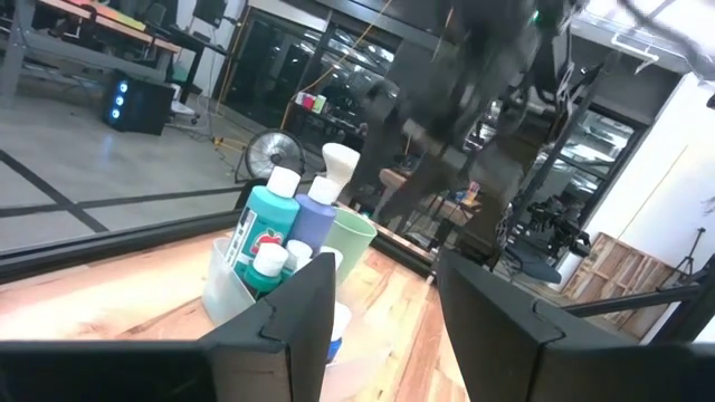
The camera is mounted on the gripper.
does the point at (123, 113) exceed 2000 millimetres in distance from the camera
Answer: yep
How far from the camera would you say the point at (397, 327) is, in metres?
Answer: 0.514 metres
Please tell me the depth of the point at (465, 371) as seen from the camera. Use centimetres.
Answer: 8.6 centimetres
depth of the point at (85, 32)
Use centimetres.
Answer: 290.4 centimetres
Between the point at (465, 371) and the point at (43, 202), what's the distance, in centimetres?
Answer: 236.9 centimetres
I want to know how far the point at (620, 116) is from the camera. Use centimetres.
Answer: 399.5 centimetres
